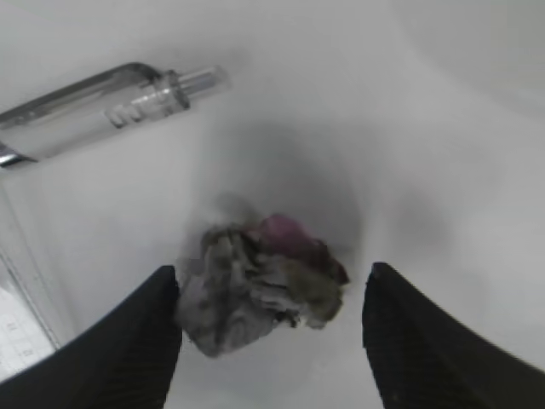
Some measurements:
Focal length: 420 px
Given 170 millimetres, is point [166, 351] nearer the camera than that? yes
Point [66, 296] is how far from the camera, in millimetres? It's 124 millimetres away.
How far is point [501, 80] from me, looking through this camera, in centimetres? Approximately 11.8 centimetres.
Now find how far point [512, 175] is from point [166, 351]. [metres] Around 0.108 metres, point to point.
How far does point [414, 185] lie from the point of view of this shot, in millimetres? 123 millimetres or so.
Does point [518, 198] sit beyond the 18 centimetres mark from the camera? no
